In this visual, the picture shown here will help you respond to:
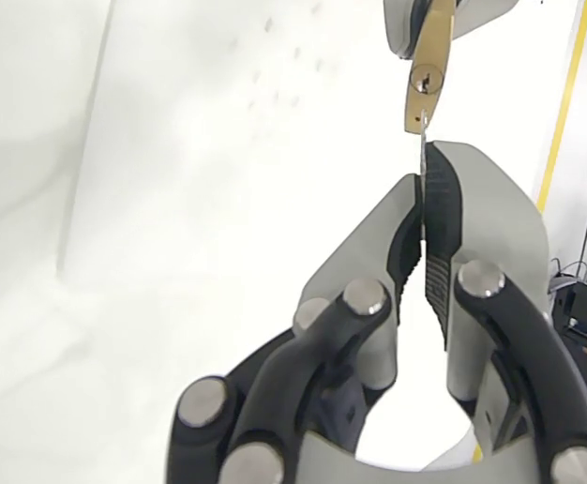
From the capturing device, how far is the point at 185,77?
0.785 ft

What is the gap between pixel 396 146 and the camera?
33.0 centimetres

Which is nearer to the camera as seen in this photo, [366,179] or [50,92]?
[50,92]

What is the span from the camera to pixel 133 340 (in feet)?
0.943

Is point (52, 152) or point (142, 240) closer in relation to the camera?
point (52, 152)

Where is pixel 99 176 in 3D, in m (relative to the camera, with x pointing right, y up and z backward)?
(-0.093, 0.032, -0.241)

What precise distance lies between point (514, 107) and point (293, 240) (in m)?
0.255

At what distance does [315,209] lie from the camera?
0.316 meters

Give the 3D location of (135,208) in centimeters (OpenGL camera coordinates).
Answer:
(-8.0, 1.8, -25.7)

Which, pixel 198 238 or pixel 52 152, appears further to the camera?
pixel 198 238

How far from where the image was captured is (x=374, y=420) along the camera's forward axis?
1.495 feet

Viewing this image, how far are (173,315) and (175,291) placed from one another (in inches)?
0.64

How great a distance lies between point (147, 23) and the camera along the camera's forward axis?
22.1 cm

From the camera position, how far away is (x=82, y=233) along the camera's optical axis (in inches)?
9.81

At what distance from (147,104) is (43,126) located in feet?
0.149

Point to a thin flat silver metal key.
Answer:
[424,153]

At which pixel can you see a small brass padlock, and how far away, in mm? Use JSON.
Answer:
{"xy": [430, 64], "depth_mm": 143}

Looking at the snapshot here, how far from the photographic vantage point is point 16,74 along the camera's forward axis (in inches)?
8.19

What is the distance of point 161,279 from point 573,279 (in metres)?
2.277
